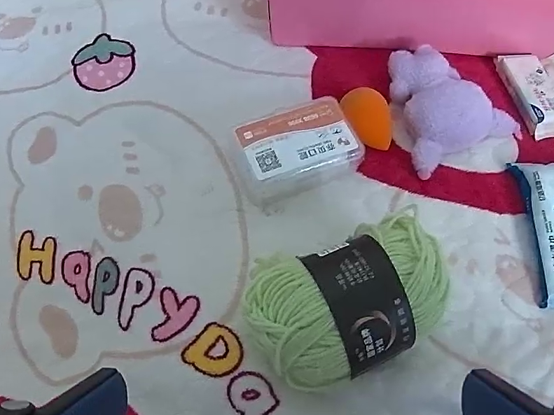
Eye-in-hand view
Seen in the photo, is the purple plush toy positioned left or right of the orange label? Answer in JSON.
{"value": "right"}
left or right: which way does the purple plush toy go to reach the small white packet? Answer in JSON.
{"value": "right"}
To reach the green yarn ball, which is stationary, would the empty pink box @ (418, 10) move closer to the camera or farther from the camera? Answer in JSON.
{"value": "closer"}
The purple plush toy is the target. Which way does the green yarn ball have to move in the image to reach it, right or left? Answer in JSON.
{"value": "right"}
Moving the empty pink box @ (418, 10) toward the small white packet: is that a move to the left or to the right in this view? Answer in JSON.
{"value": "right"}
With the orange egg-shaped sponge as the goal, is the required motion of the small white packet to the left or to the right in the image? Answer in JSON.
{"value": "left"}
